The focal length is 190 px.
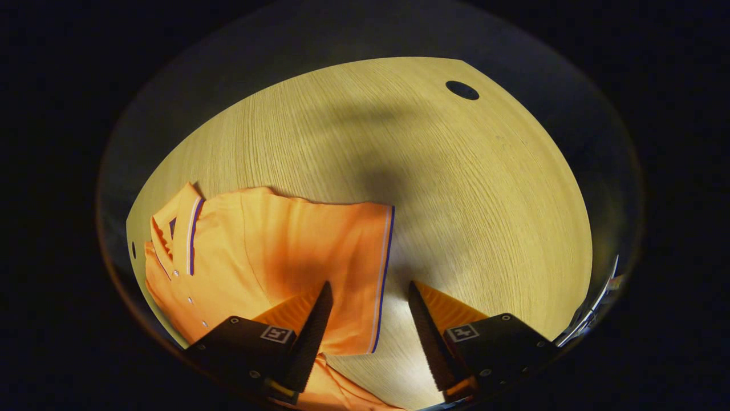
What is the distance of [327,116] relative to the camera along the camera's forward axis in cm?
17.4

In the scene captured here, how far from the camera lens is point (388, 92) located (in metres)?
0.18

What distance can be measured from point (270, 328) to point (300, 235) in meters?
0.09

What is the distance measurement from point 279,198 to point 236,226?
0.06 metres

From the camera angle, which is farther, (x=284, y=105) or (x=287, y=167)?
(x=284, y=105)

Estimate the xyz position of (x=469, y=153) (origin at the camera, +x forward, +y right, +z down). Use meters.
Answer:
(0.161, 0.108, -0.067)

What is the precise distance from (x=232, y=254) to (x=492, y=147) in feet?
1.01

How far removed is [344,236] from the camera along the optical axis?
0.480ft

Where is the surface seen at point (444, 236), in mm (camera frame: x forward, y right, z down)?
(144, 67, 25)

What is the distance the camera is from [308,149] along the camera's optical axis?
0.17 meters

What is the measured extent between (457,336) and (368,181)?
0.14m

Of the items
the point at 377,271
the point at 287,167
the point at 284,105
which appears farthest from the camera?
the point at 284,105

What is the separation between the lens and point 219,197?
0.16 m

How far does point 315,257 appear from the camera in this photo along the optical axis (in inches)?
5.62

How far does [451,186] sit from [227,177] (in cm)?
23.6

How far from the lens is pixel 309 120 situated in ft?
0.57

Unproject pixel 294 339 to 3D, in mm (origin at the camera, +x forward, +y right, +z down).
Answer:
(62, -34, 70)

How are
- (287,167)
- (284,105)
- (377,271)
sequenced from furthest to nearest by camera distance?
(284,105)
(287,167)
(377,271)

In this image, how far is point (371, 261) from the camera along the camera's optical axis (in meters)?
0.14

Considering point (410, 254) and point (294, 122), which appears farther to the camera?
point (294, 122)

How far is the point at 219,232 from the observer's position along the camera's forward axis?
0.471 feet

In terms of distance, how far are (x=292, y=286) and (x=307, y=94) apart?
25.0cm
